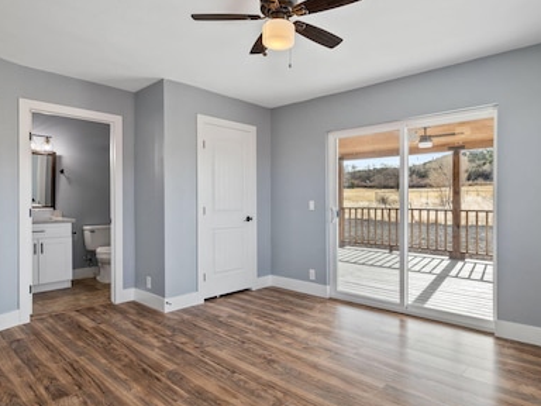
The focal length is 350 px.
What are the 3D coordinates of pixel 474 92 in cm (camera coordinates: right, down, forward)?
(188, -102, 319)

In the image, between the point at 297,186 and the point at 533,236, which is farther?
the point at 297,186

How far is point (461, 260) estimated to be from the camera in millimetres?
3842

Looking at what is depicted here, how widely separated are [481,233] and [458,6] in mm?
2234

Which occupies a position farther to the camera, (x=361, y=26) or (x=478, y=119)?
(x=478, y=119)

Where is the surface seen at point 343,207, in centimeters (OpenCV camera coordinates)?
(92, 7, 437)

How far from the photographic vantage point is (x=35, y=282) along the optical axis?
179 inches

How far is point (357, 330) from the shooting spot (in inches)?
126

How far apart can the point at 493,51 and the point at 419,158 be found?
114 cm

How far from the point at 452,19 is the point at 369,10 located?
626 millimetres

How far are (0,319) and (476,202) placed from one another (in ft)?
15.0

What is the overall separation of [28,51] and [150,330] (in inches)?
105

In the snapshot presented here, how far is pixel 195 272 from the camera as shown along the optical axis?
4.11 meters

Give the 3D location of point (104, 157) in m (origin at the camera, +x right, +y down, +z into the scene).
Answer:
(-2.65, -0.73, 5.83)

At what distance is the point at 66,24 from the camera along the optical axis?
8.84ft

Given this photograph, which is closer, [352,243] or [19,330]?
[19,330]

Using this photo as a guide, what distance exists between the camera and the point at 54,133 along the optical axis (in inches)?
219

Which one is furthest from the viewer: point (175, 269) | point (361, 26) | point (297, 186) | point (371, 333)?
point (297, 186)

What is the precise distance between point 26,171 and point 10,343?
1.57 meters

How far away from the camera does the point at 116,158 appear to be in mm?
4134

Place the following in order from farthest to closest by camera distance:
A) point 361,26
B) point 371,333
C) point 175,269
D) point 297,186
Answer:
point 297,186, point 175,269, point 371,333, point 361,26

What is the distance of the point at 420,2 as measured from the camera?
91.1 inches

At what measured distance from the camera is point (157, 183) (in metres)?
3.94
